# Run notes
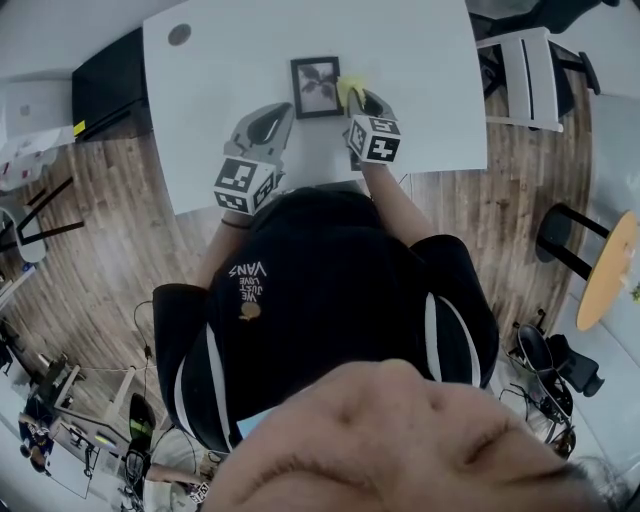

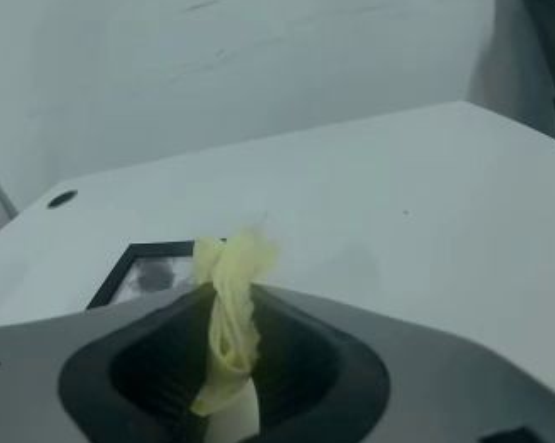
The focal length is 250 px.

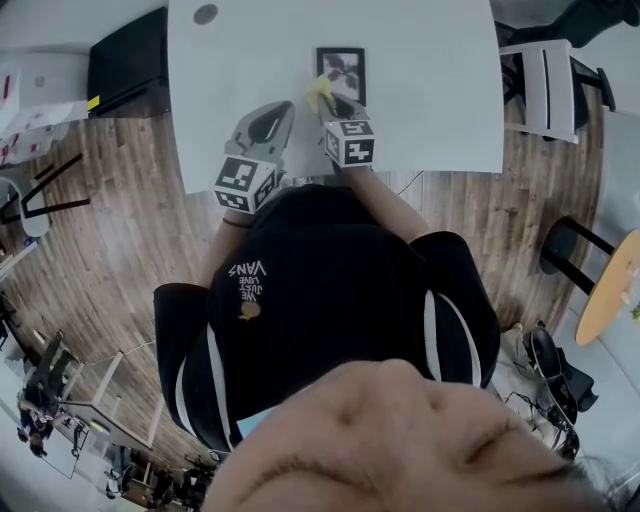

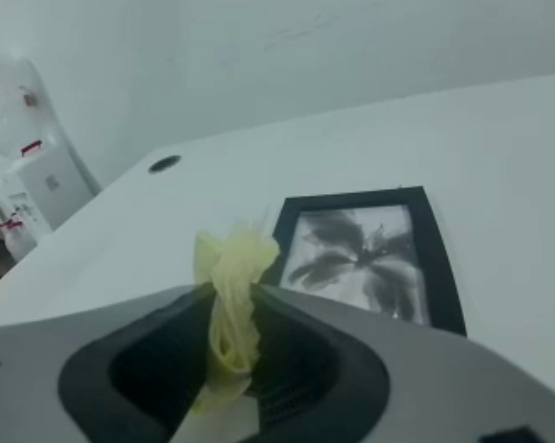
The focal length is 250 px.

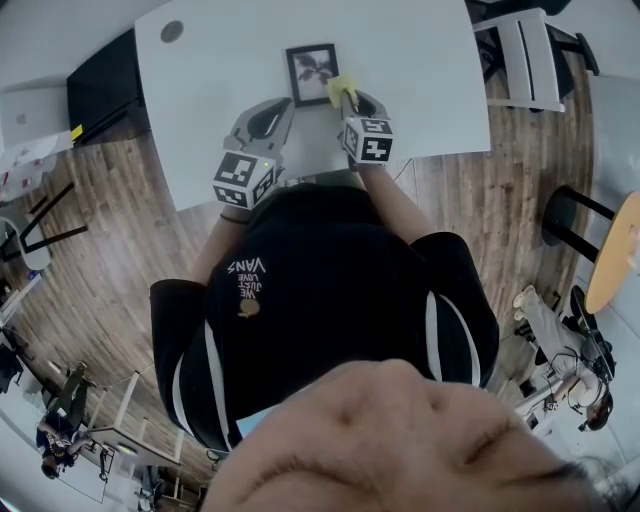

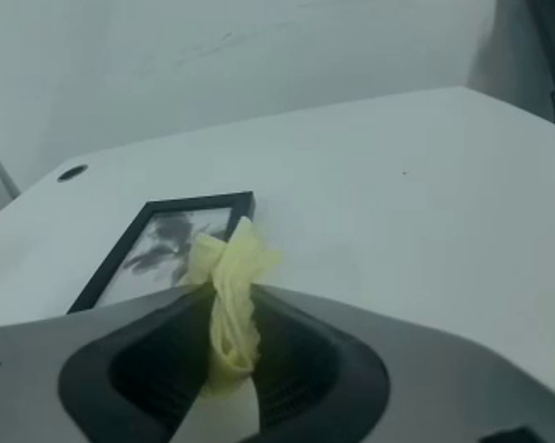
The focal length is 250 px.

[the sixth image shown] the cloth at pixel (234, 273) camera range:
10.9 centimeters
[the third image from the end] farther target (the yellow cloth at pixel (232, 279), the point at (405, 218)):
the point at (405, 218)
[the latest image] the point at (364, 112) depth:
38.0 centimeters
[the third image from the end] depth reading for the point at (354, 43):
52.4 centimeters
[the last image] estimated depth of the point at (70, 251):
22.3 centimeters
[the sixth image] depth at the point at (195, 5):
47.7 centimeters
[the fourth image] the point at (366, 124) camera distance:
34.0 centimeters
